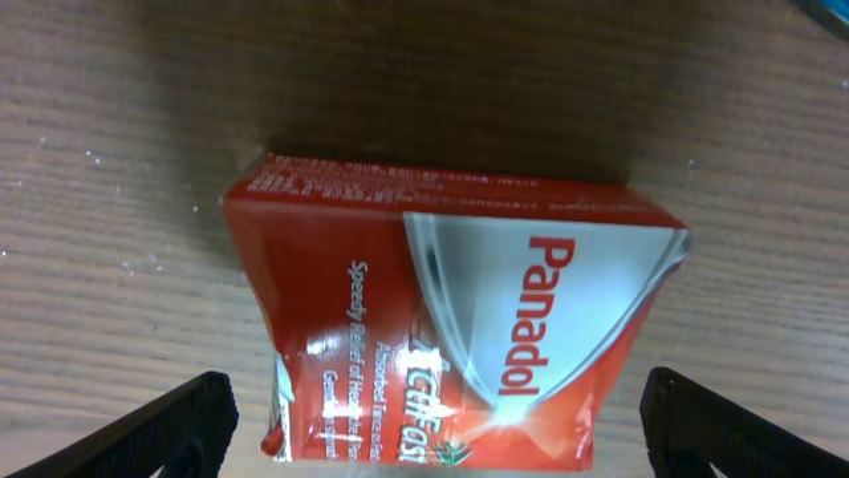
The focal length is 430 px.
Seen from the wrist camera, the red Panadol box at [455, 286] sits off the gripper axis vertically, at 3 centimeters up.
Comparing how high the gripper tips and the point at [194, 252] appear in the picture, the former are lower.
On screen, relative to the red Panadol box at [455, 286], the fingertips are lower.
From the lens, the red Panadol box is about 8 centimeters away.
